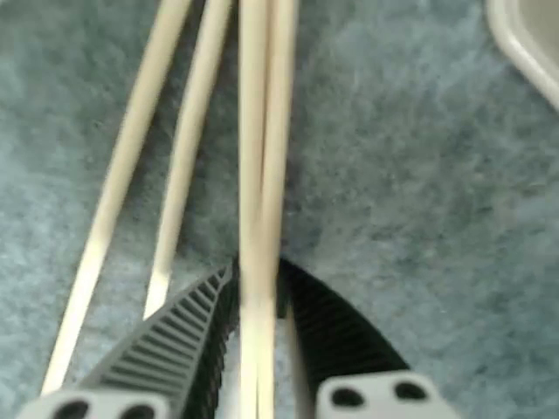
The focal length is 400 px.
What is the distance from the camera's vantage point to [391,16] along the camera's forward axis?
101 mm

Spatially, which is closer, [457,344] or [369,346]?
[369,346]

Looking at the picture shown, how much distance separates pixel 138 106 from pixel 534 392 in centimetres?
18.9

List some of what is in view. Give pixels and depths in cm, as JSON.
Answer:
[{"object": "wooden chopsticks", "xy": [262, 130], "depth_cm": 11.5}]

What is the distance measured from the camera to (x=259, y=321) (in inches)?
5.06

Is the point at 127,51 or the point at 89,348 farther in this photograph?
the point at 89,348

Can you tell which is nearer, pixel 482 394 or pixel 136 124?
pixel 136 124

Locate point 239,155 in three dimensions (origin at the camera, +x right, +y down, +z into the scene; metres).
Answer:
(-0.010, -0.016, 0.120)

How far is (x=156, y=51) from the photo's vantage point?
0.11 meters

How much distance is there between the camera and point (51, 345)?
0.15 m

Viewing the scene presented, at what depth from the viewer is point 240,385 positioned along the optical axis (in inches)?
5.60

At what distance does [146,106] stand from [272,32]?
1.61 inches

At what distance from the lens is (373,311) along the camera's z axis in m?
0.14

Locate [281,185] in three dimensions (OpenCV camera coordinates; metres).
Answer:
(0.003, -0.007, 0.121)

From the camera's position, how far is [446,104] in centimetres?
11.1

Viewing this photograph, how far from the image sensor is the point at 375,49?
0.10 metres

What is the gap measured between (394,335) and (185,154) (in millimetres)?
100

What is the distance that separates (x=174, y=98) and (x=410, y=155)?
0.07 meters
